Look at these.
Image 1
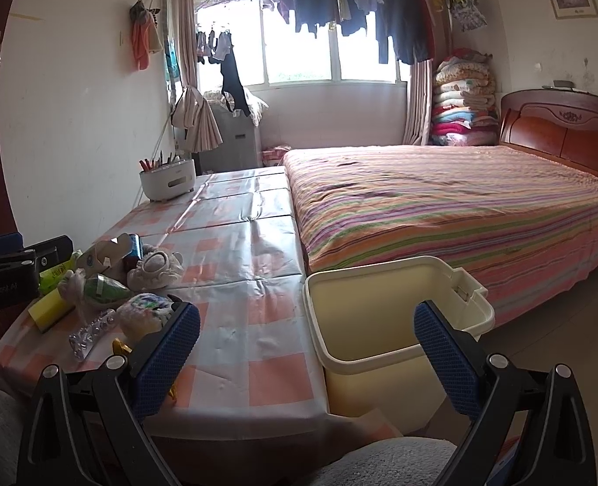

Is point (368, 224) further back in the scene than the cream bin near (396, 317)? yes
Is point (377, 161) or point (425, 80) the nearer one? Going with point (377, 161).
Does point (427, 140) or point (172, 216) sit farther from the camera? Point (427, 140) is the farther one.
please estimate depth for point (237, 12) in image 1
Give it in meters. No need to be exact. 2.0 m.
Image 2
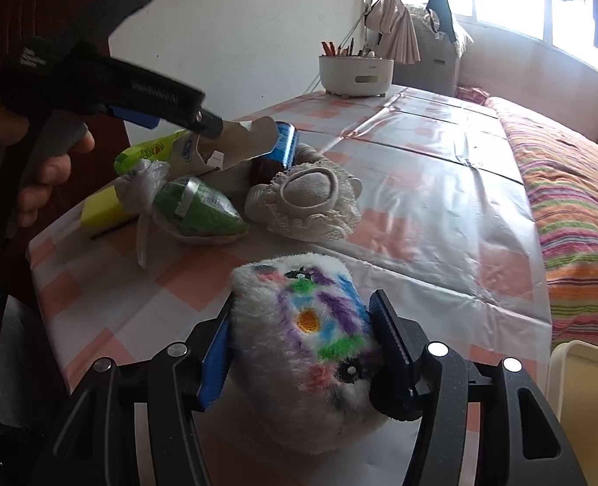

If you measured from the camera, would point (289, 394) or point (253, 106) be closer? Point (289, 394) is closer to the camera.
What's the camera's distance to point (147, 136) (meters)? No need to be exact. That's 0.5 m.
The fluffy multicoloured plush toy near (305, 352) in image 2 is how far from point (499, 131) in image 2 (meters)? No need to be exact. About 0.7 m apart.
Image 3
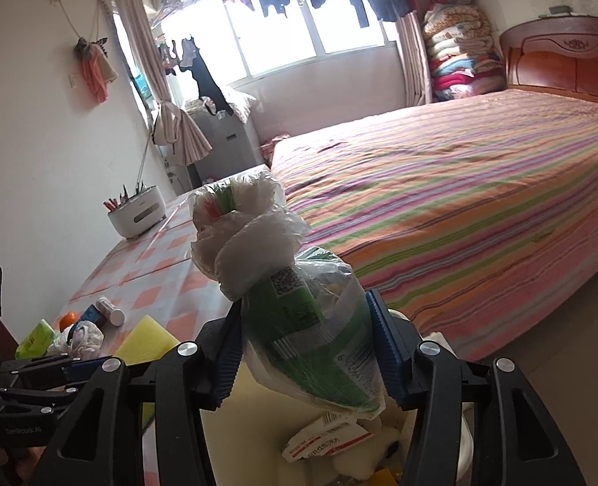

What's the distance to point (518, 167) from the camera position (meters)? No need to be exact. About 0.4 m.
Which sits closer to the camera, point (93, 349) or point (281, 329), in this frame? Point (281, 329).
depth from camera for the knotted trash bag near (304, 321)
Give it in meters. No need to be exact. It's 0.1 m away.
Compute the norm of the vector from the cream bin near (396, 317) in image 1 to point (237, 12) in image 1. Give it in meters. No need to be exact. Straight line: 3.1 m.
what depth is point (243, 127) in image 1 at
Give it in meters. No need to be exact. 2.1 m or so.
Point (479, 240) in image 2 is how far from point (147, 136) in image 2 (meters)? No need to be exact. 0.7 m
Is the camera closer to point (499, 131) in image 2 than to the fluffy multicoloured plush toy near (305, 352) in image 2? no
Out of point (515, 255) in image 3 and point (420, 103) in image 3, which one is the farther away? point (420, 103) in image 3
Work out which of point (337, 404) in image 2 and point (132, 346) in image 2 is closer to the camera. Closer: point (337, 404) in image 2
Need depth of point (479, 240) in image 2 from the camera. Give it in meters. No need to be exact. Close to 0.2 m.
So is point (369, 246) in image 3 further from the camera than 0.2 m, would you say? yes
